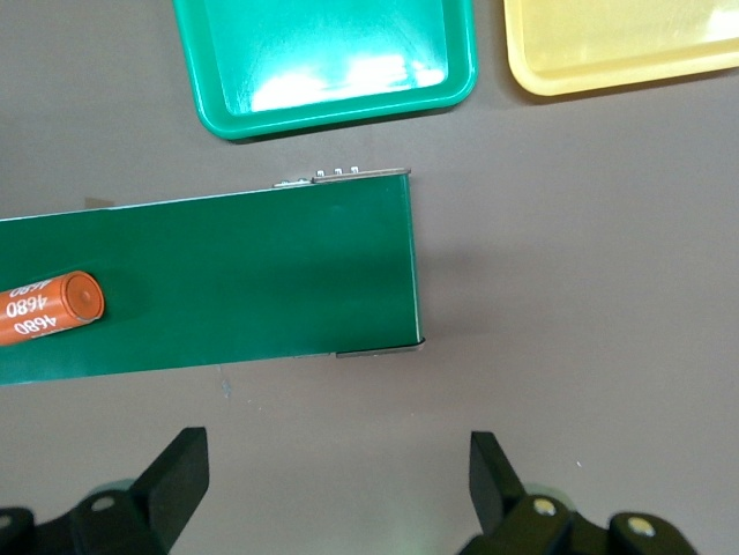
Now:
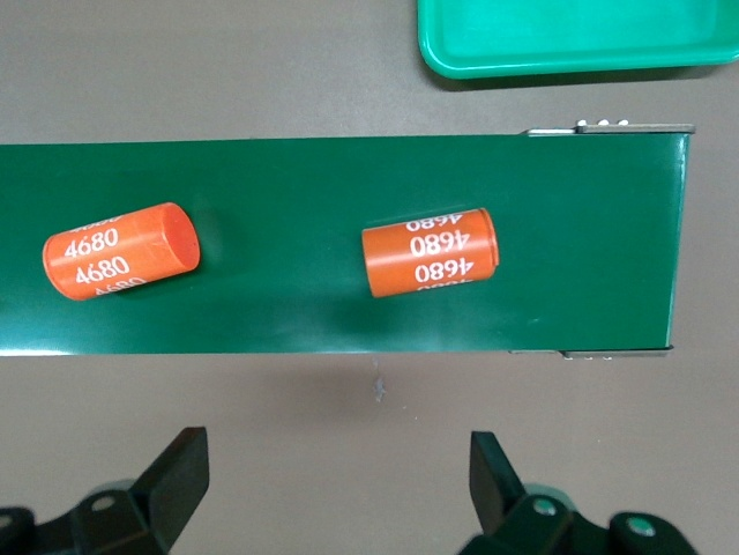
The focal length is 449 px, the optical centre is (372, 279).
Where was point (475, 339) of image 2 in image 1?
[260, 351]
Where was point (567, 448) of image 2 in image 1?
[388, 421]
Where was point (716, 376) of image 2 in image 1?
[499, 353]
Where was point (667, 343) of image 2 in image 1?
[419, 340]
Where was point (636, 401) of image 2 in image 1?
[438, 380]
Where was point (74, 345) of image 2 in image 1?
out of view
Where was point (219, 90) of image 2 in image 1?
[51, 162]
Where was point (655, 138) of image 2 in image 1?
[376, 181]
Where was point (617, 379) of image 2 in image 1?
[419, 364]
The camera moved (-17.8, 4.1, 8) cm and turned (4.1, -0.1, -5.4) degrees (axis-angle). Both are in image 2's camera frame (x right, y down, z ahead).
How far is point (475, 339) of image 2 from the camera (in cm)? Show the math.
Same point in image 1: (260, 351)
Lens distortion: small
Corrected for the turn = (260, 351) rotated by (-4.1, 0.1, 5.4) degrees = (251, 373)
Shift in x = 251 − 475 = -224 px
Pixels from centre = 251 − 372 = -121 px
Depth = (focal length × move right − pixels from centre × move ahead) ÷ shift = (449 × (-17.8) − (-121) × 8) ÷ (-224) = (-7992.2 − (-968)) ÷ (-224) = -7024.2 ÷ (-224) = 31.4 cm
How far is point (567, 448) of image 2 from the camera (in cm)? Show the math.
Same point in image 1: (388, 421)
Lens distortion: small
Corrected for the turn = (388, 421) rotated by (-4.1, 0.1, 5.4) degrees = (374, 458)
Shift in x = 374 − 567 = -193 px
Pixels from centre = 374 − 372 = 2 px
Depth = (focal length × move right − pixels from centre × move ahead) ÷ shift = (449 × (-17.8) − 2 × 8) ÷ (-193) = (-7992.2 − 16) ÷ (-193) = -8008.2 ÷ (-193) = 41.5 cm
